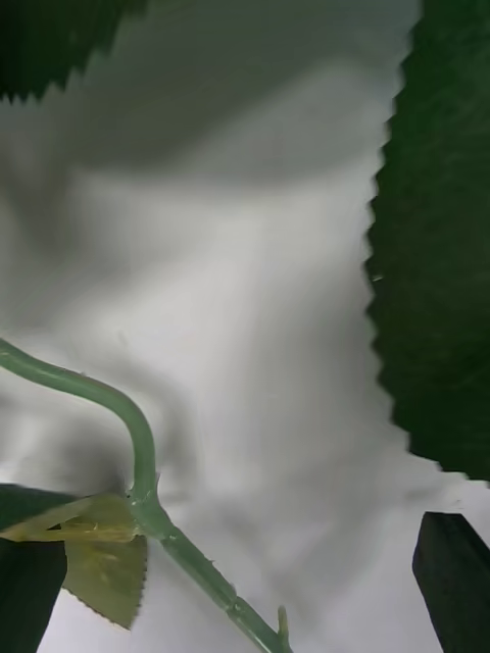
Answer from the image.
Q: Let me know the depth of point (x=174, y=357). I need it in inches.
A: approximately 4.0 in
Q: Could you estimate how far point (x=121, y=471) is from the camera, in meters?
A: approximately 0.108 m
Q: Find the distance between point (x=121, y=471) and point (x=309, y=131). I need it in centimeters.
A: approximately 9.9 cm
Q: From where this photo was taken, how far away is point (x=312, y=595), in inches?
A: approximately 5.0 in
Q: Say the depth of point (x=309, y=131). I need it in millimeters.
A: approximately 92 mm
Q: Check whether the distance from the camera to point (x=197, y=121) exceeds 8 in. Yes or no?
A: no
